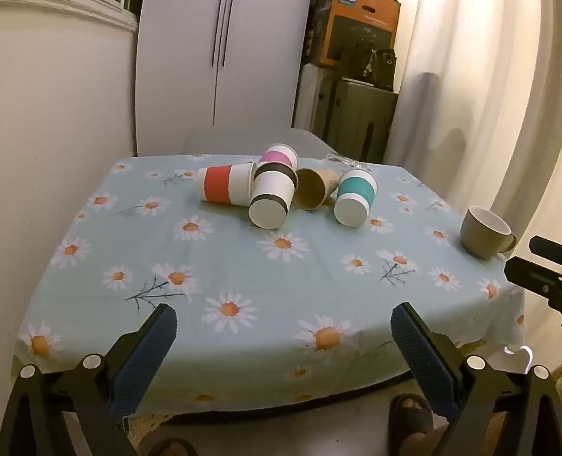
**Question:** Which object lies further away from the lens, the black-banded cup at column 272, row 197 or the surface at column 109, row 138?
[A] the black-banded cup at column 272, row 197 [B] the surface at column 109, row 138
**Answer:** B

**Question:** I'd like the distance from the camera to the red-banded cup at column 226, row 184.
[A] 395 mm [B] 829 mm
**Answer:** A

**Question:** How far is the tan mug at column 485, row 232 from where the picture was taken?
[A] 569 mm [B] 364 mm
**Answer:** B

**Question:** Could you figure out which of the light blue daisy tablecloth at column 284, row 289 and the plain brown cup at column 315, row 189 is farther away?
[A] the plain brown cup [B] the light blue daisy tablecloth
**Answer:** A

